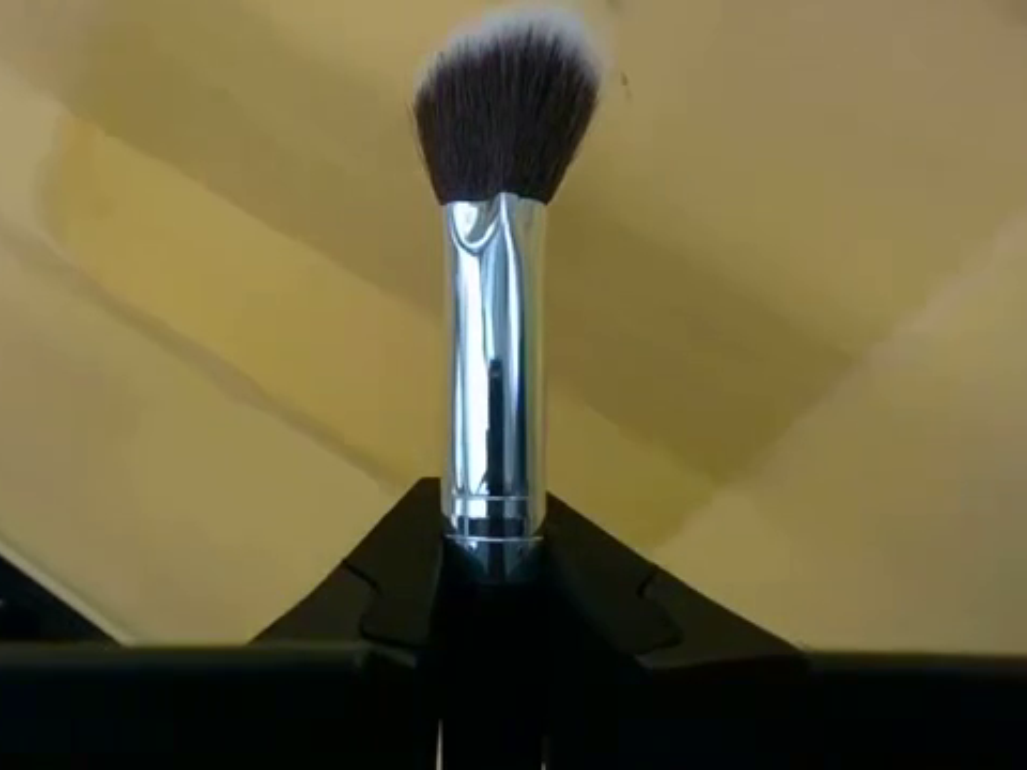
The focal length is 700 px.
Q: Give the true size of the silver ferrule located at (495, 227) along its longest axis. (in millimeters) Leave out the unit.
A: 45
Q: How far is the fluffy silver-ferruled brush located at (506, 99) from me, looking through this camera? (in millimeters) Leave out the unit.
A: 81
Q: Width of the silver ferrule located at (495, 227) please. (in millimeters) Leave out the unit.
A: 11
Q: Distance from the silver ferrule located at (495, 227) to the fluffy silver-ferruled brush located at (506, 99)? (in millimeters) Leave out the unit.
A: 15
